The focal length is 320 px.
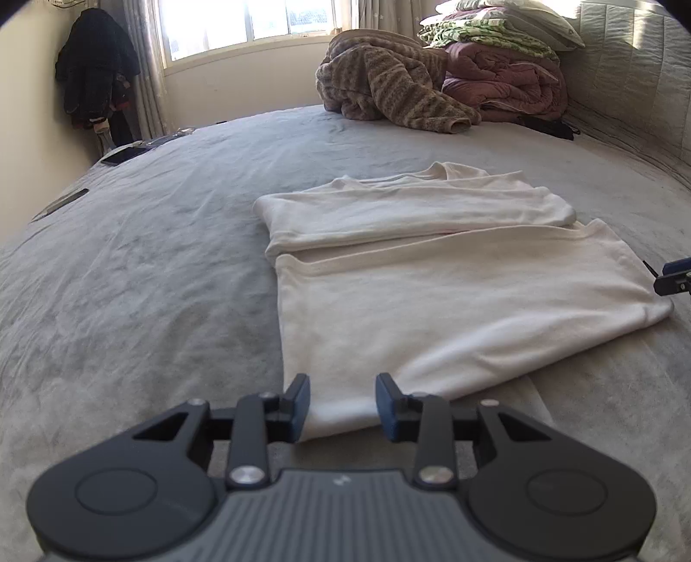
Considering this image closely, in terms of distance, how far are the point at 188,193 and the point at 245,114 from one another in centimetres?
211.7

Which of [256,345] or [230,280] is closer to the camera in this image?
[256,345]

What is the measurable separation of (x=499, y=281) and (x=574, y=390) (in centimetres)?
11.0

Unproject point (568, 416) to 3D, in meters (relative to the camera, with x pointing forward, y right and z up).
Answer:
(0.144, 0.130, -0.064)

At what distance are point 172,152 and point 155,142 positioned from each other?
0.474 metres

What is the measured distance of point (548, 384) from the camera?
6.41 inches

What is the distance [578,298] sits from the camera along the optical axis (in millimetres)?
214

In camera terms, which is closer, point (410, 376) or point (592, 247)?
point (410, 376)

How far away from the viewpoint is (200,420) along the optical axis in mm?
78

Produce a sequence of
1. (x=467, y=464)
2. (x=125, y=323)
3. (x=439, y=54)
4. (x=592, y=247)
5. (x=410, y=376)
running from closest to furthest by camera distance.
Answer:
(x=467, y=464) → (x=410, y=376) → (x=125, y=323) → (x=592, y=247) → (x=439, y=54)

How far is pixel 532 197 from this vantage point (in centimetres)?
34.1

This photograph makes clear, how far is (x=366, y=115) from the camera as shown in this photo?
0.826m

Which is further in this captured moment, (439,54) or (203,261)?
(439,54)

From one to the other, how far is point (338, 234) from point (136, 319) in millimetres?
194

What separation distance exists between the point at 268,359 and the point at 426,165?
0.420 metres

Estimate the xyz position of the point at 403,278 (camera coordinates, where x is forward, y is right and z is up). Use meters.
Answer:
(0.247, 0.048, 0.021)

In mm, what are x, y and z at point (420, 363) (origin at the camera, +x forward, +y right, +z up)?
(184, 47, -35)

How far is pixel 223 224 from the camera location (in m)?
0.353

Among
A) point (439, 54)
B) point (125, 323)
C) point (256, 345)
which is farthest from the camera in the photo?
point (439, 54)

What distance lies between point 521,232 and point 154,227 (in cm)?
44.7

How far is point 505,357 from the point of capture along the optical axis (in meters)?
0.181

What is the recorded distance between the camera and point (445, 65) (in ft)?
2.819

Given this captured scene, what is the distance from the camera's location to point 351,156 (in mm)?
535
